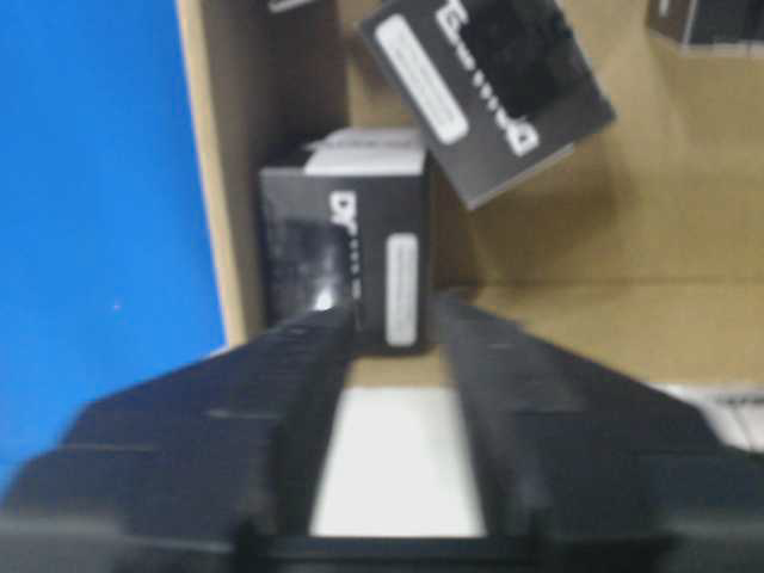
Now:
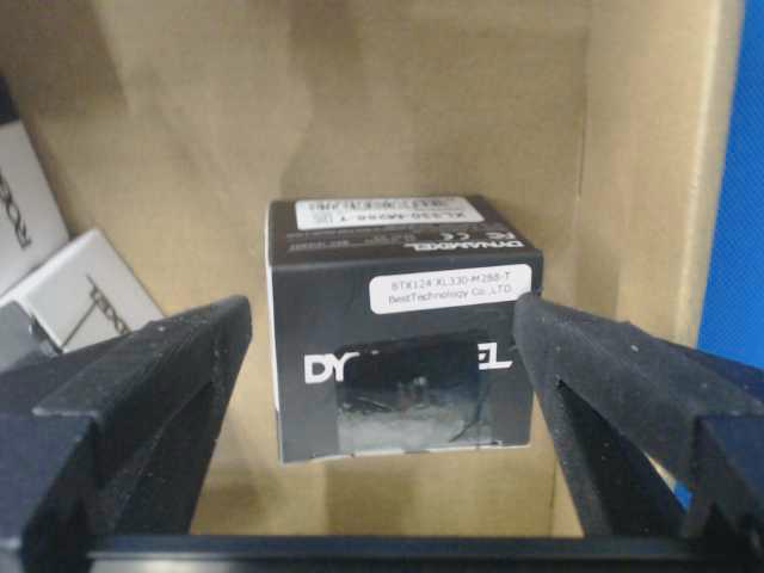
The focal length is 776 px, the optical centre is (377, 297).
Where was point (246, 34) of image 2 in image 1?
out of view
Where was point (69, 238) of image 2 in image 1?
out of view
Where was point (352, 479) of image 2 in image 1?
[700, 184]
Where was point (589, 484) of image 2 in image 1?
on the gripper
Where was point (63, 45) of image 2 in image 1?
out of view
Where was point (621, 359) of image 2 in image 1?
on the gripper
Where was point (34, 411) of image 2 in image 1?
on the gripper
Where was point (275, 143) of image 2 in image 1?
out of view
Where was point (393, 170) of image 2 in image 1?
out of view
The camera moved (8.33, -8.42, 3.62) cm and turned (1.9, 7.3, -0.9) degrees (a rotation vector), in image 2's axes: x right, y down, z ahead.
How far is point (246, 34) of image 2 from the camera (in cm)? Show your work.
In image 1: out of view, so can't triangulate
Estimated depth ≈ 19.1 cm
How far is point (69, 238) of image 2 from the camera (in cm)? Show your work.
In image 1: out of view, so can't triangulate
Estimated depth ≈ 21.0 cm
